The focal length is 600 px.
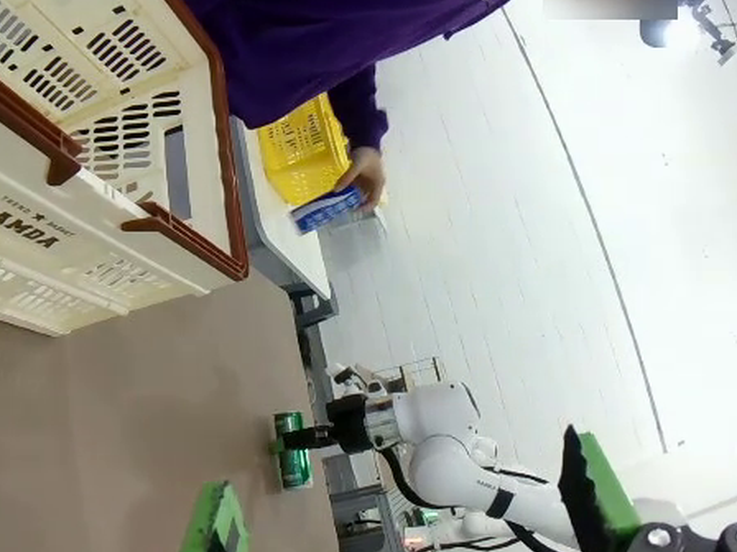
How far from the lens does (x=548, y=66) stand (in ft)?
14.855

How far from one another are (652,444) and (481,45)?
344.9cm

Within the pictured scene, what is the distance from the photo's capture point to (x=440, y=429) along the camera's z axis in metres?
0.917

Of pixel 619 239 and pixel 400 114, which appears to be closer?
pixel 619 239

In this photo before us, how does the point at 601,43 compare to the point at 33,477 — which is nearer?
the point at 33,477

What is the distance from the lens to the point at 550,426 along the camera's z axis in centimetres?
410.9

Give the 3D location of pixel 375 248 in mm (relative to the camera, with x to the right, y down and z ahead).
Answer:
(59, -216, 4708)

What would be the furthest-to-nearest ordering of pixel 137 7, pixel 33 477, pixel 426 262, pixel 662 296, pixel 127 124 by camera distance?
1. pixel 426 262
2. pixel 662 296
3. pixel 127 124
4. pixel 137 7
5. pixel 33 477

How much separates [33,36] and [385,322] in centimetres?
421.0

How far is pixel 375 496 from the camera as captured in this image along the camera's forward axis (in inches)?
106.30

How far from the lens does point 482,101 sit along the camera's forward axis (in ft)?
15.231

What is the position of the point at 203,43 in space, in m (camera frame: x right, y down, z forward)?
(-0.158, -0.226, 0.532)

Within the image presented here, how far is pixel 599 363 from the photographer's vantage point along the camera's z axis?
160.65 inches

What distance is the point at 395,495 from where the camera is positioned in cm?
271.6

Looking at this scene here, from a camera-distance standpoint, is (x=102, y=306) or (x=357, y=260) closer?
(x=102, y=306)

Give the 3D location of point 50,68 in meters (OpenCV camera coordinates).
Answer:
(-0.307, -0.208, 0.500)

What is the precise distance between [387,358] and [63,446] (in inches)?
162.72

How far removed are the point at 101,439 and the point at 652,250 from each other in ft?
14.061

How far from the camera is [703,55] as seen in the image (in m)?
4.136

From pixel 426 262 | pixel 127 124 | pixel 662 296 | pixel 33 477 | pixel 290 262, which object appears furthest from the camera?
pixel 426 262

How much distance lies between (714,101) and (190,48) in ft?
15.554

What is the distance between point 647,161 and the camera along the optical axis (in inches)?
164.81

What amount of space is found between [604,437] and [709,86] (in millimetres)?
2903
